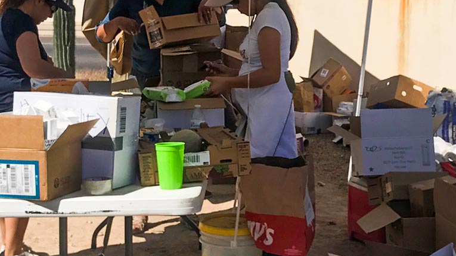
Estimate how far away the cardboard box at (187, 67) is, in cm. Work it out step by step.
Endpoints: (160, 67), (221, 58)
Actual span ≈ 36.6 cm
Span in the image = √((221 − 160)² + (67 − 58)²) = 62 px
Focal length ≈ 840 px
Depth = focal length × actual span / span in the image = 840 × 36.6 / 62 = 495.9 cm
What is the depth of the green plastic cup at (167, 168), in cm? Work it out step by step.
Endpoints: (169, 141), (169, 189)
Actual span ≈ 19.5 cm
Span in the image = 189 − 141 = 48 px
Depth = focal length × actual span / span in the image = 840 × 19.5 / 48 = 341.2 cm
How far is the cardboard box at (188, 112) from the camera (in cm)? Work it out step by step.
Endpoints: (156, 117), (225, 110)
Actual span ≈ 36.4 cm
Span in the image = √((225 − 156)² + (117 − 110)²) = 69 px
Depth = focal length × actual span / span in the image = 840 × 36.4 / 69 = 443.1 cm
